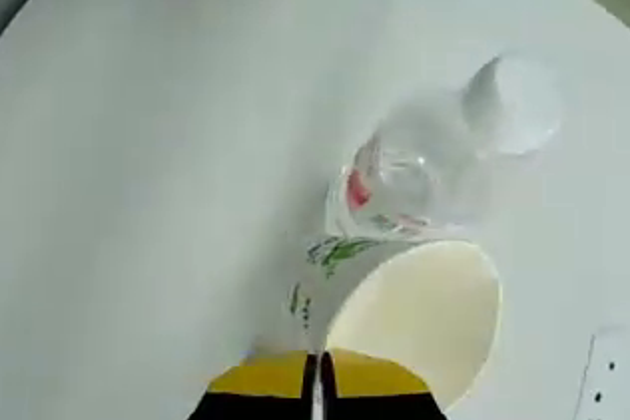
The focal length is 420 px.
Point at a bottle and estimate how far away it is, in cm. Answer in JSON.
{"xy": [421, 180], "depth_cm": 16.0}
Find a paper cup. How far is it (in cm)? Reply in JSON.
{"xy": [409, 303], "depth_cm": 12.6}
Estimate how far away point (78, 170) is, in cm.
25.0
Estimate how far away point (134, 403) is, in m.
0.207
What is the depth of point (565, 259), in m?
0.308
